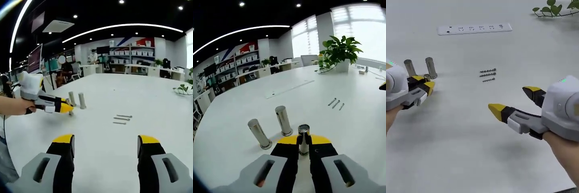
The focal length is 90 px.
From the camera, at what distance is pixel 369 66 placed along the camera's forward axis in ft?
4.449

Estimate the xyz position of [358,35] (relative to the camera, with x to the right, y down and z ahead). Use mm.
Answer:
(1748, -1703, 1243)

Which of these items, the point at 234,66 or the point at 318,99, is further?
the point at 234,66

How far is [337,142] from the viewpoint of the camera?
12.6 cm

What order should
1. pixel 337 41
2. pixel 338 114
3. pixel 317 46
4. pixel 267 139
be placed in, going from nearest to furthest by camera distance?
pixel 267 139 < pixel 338 114 < pixel 337 41 < pixel 317 46

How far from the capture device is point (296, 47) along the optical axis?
386.2 cm

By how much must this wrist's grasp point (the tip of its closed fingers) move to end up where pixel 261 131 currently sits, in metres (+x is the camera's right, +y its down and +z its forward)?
(-0.071, 0.002, 0.024)

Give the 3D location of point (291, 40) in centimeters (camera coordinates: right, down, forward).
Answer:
(-1.3, -310.6, 395.3)

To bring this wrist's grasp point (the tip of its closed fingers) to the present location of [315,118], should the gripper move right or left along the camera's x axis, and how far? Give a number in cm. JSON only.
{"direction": "right", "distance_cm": 4.5}

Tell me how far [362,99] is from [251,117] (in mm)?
399

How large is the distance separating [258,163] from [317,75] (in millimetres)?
648

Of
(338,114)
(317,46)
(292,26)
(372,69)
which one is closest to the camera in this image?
(338,114)

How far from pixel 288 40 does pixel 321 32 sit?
8.131 ft

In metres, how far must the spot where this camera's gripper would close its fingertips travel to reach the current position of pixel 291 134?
0.065

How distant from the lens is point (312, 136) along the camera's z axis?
3.64 inches

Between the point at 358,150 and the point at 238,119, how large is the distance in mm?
342

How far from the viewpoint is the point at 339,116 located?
18.9 centimetres

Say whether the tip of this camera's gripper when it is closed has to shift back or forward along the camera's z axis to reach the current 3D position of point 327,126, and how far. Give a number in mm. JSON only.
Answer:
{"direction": "forward", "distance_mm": 56}

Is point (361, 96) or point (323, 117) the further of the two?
point (361, 96)

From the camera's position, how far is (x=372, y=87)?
0.293 metres

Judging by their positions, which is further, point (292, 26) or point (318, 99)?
point (292, 26)

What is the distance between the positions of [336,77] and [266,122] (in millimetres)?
526

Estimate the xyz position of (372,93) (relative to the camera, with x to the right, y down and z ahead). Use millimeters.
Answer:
(368, -16, 242)

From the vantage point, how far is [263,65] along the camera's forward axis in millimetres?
3180

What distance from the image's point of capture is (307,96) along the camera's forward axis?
31.9 centimetres

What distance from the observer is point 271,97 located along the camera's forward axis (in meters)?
0.368

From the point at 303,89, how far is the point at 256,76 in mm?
4037
